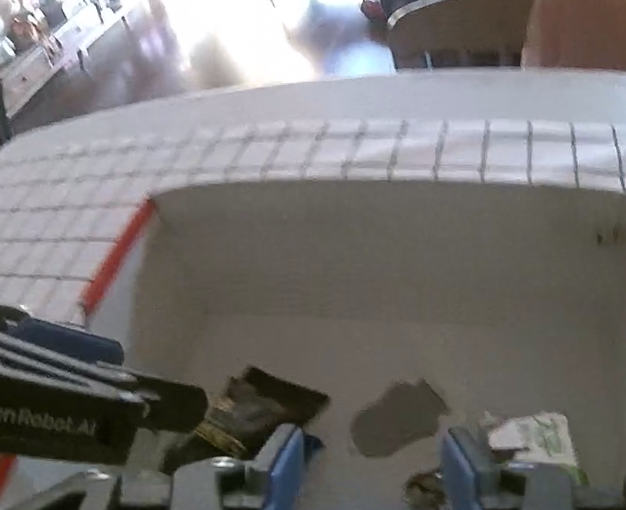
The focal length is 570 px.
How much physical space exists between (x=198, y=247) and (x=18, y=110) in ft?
9.39

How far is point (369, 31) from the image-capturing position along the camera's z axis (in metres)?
2.68

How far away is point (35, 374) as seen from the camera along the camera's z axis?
126 mm

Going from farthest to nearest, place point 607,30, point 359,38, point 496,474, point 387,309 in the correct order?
point 359,38, point 607,30, point 387,309, point 496,474

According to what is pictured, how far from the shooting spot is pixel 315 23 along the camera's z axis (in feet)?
9.59

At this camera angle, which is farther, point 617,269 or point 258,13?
point 258,13

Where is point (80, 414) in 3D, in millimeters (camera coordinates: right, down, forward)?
(-57, 37, 127)

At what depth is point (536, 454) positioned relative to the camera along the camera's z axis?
253 millimetres

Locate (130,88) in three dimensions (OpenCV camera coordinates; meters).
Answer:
(-0.986, -0.893, 2.885)

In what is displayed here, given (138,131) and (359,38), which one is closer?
(138,131)

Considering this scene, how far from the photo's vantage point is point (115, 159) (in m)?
0.62

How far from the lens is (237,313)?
0.40 m

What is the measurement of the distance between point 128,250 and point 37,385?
0.21m

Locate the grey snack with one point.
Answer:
(397, 417)

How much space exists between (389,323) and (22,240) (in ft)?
1.36

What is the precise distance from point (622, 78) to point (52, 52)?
311.0 cm

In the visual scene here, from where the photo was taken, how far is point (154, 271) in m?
0.34

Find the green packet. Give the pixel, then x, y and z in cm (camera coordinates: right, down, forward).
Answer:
[532,432], at (11.0, 8.8, 26.3)

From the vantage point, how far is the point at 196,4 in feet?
12.09
